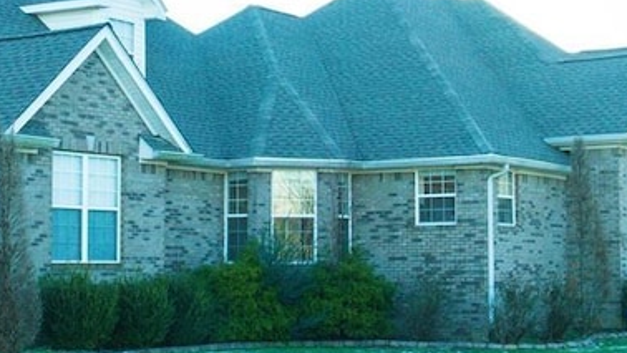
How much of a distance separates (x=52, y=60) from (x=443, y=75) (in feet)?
32.5

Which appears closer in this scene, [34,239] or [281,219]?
[34,239]

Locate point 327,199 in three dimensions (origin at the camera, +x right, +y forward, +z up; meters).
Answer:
(0.28, 27.09, -0.46)

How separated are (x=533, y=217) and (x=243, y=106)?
21.1ft

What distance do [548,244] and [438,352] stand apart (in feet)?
22.2

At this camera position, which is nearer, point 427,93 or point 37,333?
point 37,333

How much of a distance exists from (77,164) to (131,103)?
1656 mm

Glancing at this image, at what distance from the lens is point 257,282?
24653 millimetres

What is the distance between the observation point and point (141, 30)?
89.7 feet

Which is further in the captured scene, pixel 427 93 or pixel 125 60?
pixel 427 93

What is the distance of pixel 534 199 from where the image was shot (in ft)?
93.6

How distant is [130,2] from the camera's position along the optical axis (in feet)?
88.3

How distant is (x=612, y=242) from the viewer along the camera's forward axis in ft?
98.1

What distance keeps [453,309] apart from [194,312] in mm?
5860

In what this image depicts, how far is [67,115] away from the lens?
22.5 metres

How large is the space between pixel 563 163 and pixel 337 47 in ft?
19.6

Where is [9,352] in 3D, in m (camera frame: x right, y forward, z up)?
(-4.33, 19.50, -2.50)

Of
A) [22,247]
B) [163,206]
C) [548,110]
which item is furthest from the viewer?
[548,110]

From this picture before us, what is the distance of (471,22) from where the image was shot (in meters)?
34.7

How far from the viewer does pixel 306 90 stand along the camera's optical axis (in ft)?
96.3

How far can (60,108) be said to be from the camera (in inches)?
882

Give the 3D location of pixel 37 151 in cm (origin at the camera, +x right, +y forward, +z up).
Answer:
(-442, 2186, 40)

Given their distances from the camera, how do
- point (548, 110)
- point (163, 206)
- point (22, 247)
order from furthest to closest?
point (548, 110) → point (163, 206) → point (22, 247)
